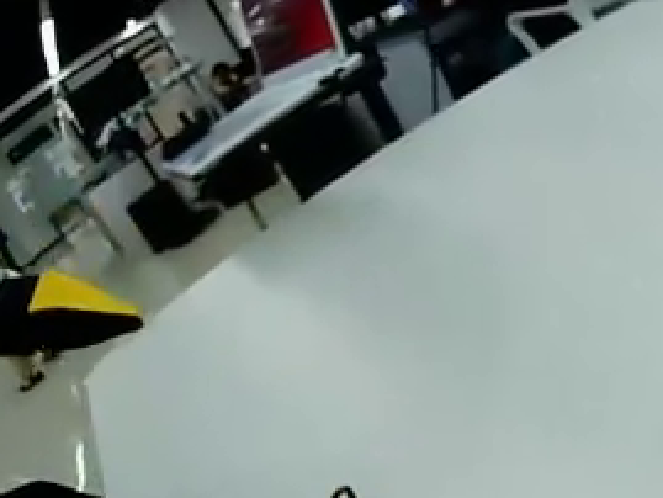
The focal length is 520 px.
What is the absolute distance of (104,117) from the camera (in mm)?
3104

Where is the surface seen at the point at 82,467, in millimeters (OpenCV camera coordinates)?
(-943, 788, 1667)

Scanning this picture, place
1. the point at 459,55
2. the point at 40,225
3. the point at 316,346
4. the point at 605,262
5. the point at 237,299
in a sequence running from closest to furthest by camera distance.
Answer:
the point at 605,262 < the point at 316,346 < the point at 237,299 < the point at 459,55 < the point at 40,225

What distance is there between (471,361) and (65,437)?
2.18 metres

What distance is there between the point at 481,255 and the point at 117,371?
1.153ft

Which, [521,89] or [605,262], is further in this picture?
[521,89]

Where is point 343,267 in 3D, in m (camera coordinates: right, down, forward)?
(0.010, 0.015, 0.419)

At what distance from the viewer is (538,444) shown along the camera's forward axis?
0.20 metres

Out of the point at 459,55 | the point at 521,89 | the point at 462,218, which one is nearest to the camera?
the point at 462,218

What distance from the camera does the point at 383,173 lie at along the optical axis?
569 mm

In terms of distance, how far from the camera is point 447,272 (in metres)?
0.34

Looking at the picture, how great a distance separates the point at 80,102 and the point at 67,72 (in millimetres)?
1943

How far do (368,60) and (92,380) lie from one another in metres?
0.51

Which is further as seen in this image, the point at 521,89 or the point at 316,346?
the point at 521,89

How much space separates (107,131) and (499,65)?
8.370 feet

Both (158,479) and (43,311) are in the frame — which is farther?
(158,479)

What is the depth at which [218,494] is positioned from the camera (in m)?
0.26

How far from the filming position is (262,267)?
19.72 inches

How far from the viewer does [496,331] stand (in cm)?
26.9

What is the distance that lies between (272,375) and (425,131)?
412 millimetres

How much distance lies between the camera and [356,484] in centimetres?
22.4

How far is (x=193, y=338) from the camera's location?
439 millimetres

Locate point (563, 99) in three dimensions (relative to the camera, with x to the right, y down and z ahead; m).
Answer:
(0.255, -0.172, 0.527)
